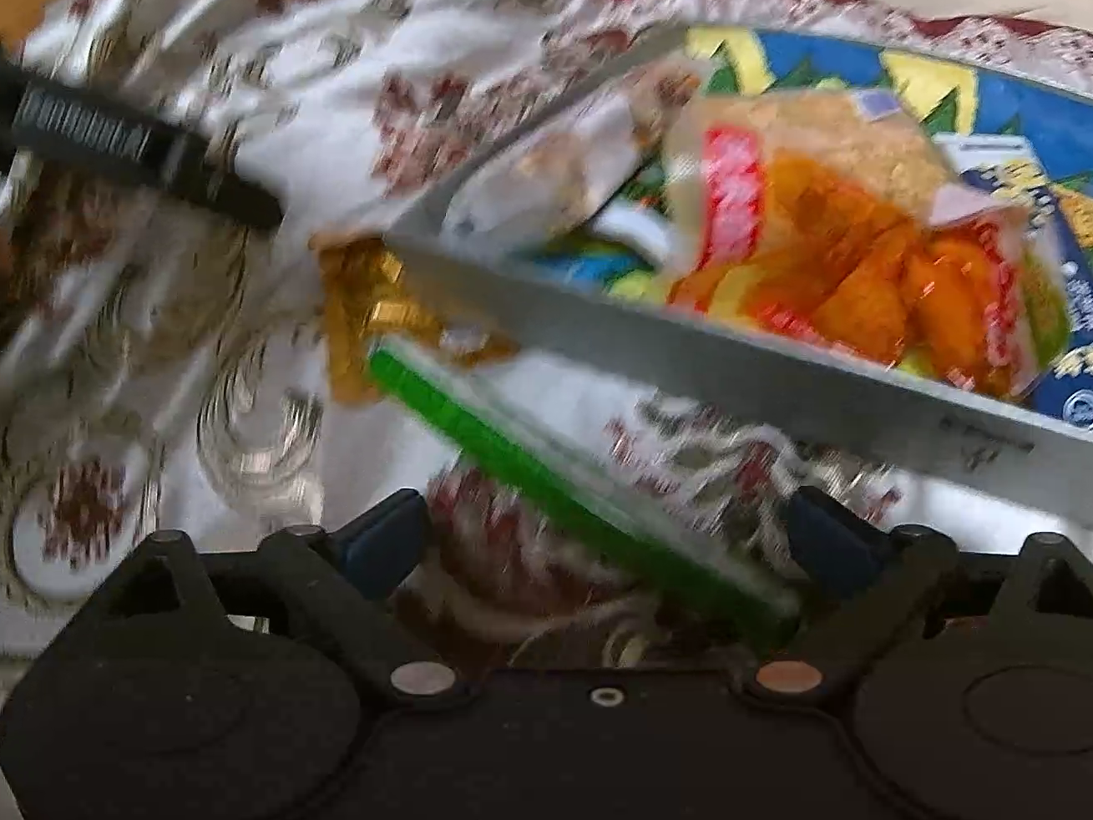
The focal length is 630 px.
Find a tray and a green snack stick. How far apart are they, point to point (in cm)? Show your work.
Tray: pixel (767, 349), depth ≈ 14.2 cm
Green snack stick: pixel (574, 491), depth ≈ 15.3 cm
Gap across the image ≈ 5.7 cm
Depth gap = 15.3 - 14.2 = 1.1 cm
Straight-line distance = √(gap across the image² + depth gap²) = √(5.7² + 1.1²) = 5.8 cm
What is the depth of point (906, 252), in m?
0.160
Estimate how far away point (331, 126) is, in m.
0.280
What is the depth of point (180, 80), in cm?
31.9
